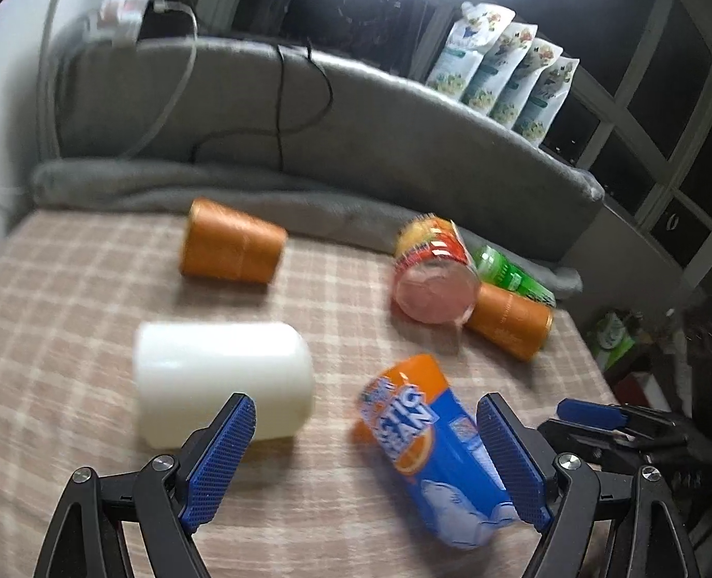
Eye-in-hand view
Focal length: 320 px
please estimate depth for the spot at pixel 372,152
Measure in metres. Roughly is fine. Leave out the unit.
0.35
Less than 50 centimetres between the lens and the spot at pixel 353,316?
yep
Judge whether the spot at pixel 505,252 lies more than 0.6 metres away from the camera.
nope
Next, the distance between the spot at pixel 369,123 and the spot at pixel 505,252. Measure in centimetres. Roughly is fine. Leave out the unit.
25
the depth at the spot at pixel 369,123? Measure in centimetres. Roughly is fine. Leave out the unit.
33
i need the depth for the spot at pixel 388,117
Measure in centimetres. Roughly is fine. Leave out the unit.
32
